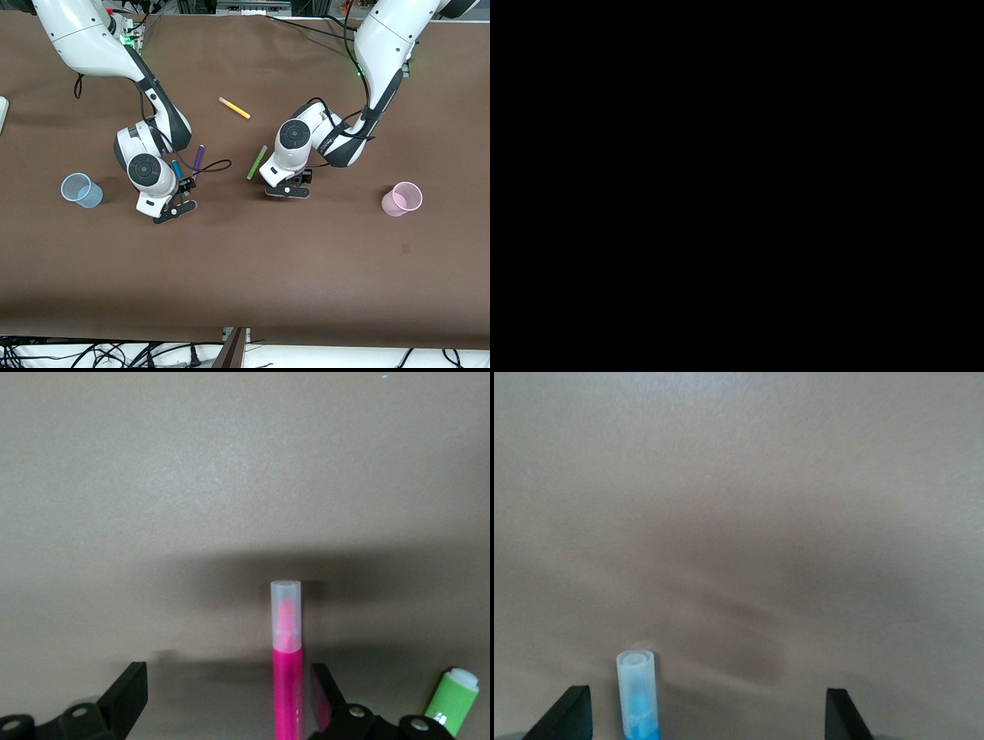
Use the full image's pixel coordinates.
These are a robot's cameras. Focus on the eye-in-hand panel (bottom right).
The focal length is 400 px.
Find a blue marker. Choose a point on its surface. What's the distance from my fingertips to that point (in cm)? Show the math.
Where the fingertips would meet: at (713, 698), depth: about 16.4 cm
Blue marker: at (641, 727), depth: about 17.3 cm
Forward = object depth - fingertip depth = 17.3 - 16.4 = 0.9 cm
Right of the fingertips: about -3.2 cm
Down from the fingertips: about 1.6 cm
Total distance = sqrt(forward^2 + right^2 + down^2) = sqrt(0.9^2 + (-3.2)^2 + 1.6^2) = 3.7 cm
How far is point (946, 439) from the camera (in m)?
0.15
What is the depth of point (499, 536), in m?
0.16
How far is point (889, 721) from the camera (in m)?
0.18
